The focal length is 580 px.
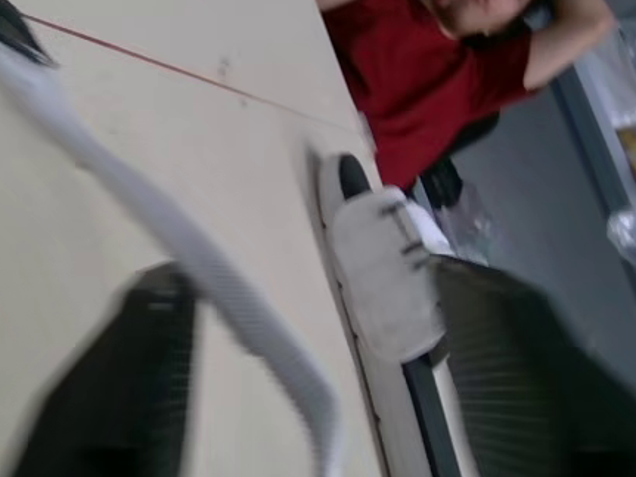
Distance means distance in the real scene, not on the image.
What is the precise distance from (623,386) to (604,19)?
1.160m

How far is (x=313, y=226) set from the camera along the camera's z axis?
36.6 cm

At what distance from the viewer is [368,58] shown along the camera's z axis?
942 millimetres

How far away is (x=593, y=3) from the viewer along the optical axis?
1.053 metres

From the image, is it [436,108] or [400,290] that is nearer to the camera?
[400,290]

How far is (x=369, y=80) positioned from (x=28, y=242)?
861mm

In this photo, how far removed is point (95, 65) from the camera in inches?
7.54

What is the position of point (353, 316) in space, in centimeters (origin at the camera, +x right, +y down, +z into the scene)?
(2.1, 4.9, 36.7)

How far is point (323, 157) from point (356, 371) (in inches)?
6.77

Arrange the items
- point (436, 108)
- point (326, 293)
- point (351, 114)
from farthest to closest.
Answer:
point (436, 108), point (351, 114), point (326, 293)

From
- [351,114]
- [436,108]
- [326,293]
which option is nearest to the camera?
[326,293]

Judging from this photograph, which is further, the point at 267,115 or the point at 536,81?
the point at 536,81

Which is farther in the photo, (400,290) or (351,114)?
(351,114)

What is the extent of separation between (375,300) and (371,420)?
7.1cm

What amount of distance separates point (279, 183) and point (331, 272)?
71mm

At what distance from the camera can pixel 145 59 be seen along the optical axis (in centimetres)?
22.8

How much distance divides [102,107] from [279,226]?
13.7cm

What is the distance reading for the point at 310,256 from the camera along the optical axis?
34.1 cm

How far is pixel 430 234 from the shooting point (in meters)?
0.376

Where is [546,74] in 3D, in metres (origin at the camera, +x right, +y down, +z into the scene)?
(0.418, -0.301, 1.098)

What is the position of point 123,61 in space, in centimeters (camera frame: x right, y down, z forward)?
(-7.3, -6.6, 21.1)

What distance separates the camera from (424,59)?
1001 millimetres

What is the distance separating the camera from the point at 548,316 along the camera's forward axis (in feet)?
0.267
